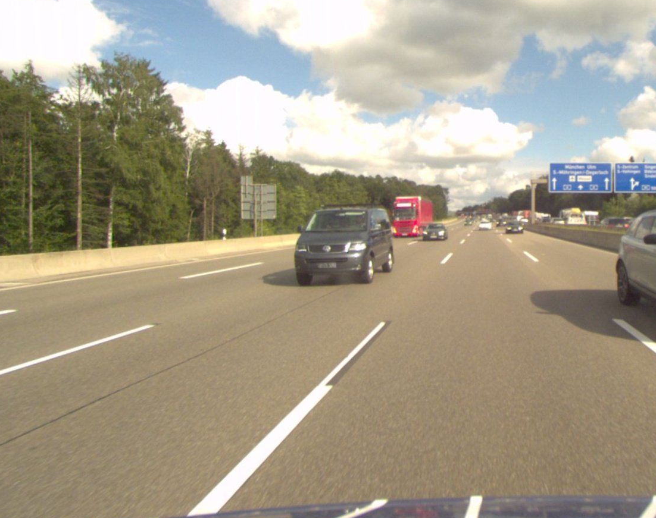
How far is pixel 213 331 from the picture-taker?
31.5ft

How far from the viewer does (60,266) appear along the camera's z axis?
833 inches

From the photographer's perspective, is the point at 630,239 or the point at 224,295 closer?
the point at 630,239

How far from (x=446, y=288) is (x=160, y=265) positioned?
15.2 metres

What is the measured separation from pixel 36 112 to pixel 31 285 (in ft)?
162

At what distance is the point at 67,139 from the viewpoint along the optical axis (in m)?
57.1

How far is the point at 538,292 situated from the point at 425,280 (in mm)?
4177

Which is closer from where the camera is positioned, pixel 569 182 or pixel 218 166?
pixel 569 182

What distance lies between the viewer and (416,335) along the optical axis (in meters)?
8.08

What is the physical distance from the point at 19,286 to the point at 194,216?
6276 cm

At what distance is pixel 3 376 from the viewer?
768cm

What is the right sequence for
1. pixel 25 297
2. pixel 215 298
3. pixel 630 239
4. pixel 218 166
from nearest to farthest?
1. pixel 630 239
2. pixel 215 298
3. pixel 25 297
4. pixel 218 166

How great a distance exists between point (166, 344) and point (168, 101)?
70.8 meters

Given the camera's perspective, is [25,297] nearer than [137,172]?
Yes

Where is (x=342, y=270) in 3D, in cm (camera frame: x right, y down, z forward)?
(55, 28, 1361)

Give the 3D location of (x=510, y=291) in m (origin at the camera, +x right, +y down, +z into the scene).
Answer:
(4.21, 0.77, 11.77)

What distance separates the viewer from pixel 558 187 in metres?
71.3

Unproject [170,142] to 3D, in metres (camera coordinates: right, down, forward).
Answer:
(-14.99, -12.31, 62.60)

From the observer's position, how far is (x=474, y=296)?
38.0ft

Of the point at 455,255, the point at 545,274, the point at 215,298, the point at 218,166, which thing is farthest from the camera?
the point at 218,166

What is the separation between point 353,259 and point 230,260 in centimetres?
1519

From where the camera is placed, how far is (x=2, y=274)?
19109 mm

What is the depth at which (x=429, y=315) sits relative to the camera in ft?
31.5
